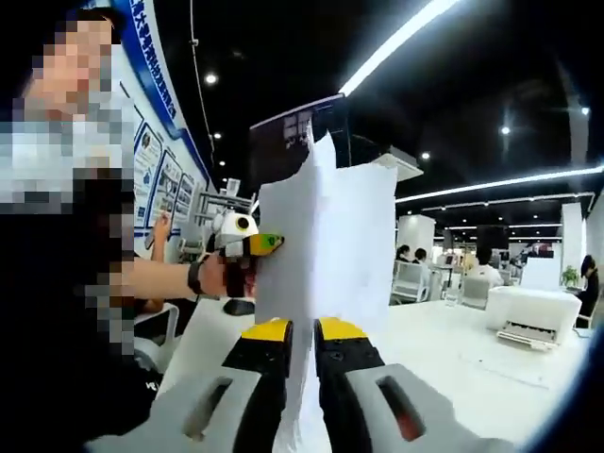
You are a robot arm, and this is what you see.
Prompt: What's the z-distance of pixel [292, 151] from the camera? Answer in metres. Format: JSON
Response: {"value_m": 0.847}

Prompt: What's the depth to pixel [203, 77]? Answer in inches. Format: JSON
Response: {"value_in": 73.3}

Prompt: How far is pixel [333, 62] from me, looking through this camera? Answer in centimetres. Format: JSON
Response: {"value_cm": 162.0}

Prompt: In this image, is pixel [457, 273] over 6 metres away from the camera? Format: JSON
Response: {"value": false}

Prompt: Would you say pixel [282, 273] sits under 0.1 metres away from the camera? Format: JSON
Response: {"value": false}

